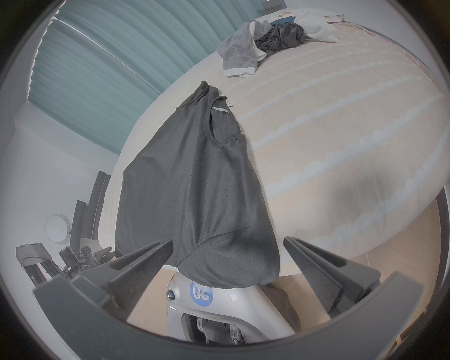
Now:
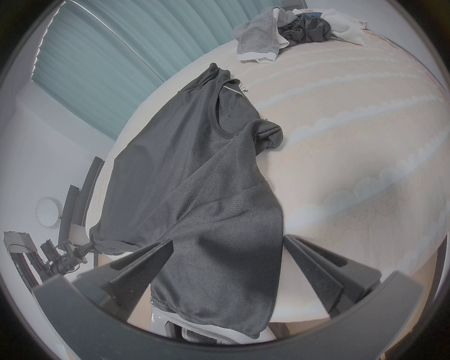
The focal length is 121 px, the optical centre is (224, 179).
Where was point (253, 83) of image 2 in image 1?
[237, 99]
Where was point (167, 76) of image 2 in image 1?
[161, 88]
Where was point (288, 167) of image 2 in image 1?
[259, 162]
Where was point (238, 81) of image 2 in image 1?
[225, 98]
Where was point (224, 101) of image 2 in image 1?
[215, 116]
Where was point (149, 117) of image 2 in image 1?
[152, 131]
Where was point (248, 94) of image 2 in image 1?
[233, 109]
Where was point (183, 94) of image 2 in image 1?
[181, 110]
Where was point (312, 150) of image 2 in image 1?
[275, 148]
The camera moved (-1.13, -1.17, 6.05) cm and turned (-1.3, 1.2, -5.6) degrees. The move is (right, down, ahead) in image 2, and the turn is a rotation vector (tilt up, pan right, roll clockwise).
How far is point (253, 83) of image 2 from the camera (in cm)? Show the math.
In image 1: (237, 99)
Lens distortion: too large to triangulate
Depth ≈ 18.4 cm
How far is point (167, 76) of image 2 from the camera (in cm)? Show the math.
In image 1: (161, 88)
Lens distortion: too large to triangulate
Depth ≈ 110.7 cm
